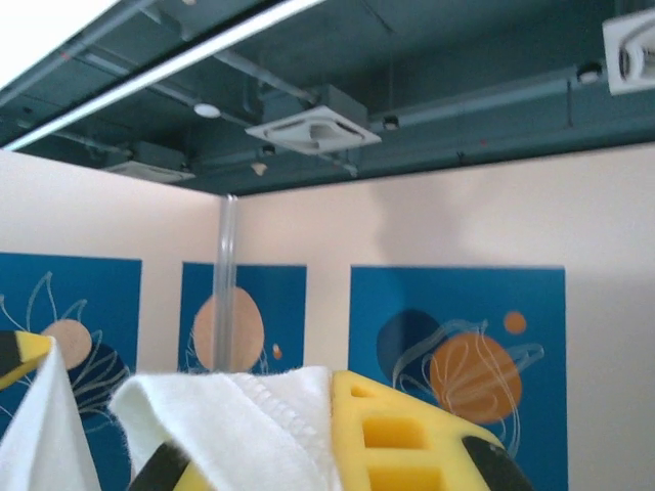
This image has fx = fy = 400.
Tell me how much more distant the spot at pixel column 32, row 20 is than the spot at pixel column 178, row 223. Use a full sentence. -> In this image, the spot at pixel column 32, row 20 is behind the spot at pixel column 178, row 223 by roughly 146.4cm.
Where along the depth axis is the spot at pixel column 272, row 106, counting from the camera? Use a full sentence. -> From the lens, the spot at pixel column 272, row 106 is about 352.3cm away.
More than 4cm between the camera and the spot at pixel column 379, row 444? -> Yes
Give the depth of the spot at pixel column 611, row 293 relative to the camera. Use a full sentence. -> The z-distance from the camera to the spot at pixel column 611, row 293 is 61.1cm.
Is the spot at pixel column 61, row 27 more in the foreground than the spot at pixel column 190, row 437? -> No
